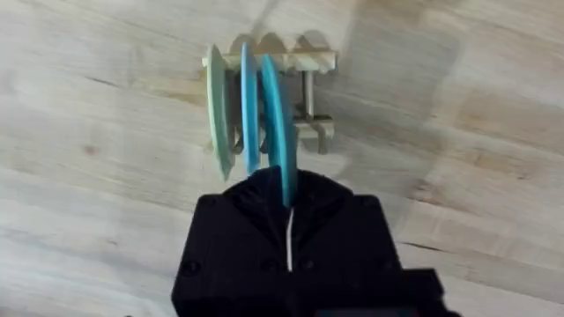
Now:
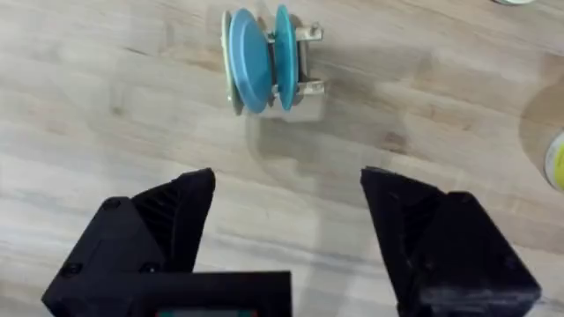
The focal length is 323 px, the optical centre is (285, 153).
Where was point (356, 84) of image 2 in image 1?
[378, 122]
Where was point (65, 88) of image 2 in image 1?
[28, 124]
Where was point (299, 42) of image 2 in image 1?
[304, 73]
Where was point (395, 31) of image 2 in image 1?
[436, 53]
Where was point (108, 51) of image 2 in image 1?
[70, 81]
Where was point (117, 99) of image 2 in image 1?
[88, 136]
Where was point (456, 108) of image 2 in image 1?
[512, 153]
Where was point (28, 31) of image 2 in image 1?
out of view
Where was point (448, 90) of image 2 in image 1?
[503, 130]
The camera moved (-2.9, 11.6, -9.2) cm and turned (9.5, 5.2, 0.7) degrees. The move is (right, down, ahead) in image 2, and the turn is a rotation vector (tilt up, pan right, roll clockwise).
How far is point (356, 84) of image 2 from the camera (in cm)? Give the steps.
In image 1: (378, 122)
Lens distortion: small
Without the rotation = (378, 122) rotated by (-9.5, -5.2, -0.7) degrees = (347, 175)
Parallax in y = 175 - 84 = 91 px
Pixels from centre = 175 - 153 = 22 px
Depth = (focal length × move down - pixels from centre × move ahead) / parallax = (323 × 11.6 - 22 × (-9.2)) / 91 = (3746.8 - (-202.4)) / 91 = 3949.2 / 91 = 43.4 cm
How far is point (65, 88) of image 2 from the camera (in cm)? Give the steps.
In image 1: (28, 124)
Lens distortion: small
Without the rotation = (28, 124) rotated by (-9.5, -5.2, -0.7) degrees = (-24, 181)
Parallax in y = 181 - 88 = 93 px
Pixels from centre = 181 - 153 = 28 px
Depth = (focal length × move down - pixels from centre × move ahead) / parallax = (323 × 11.6 - 28 × (-9.2)) / 93 = (3746.8 - (-257.6)) / 93 = 4004.4 / 93 = 43.1 cm
